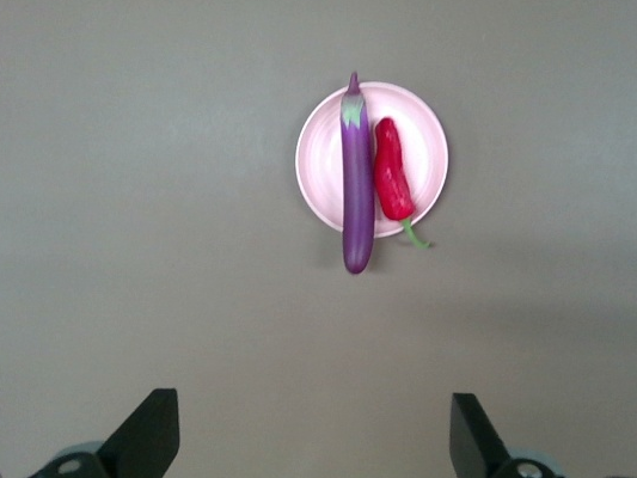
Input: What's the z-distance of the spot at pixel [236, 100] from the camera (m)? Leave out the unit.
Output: 0.643
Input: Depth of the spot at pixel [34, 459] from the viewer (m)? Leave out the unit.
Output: 0.761
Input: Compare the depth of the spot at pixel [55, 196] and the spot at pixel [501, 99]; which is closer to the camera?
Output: spot at pixel [501, 99]
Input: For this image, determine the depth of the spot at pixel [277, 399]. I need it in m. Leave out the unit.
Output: 0.689
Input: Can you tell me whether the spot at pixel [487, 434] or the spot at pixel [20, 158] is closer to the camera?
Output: spot at pixel [487, 434]
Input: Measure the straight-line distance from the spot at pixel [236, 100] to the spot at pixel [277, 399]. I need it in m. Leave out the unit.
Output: 0.434
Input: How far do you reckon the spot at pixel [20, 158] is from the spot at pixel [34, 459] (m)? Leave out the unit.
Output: 0.478
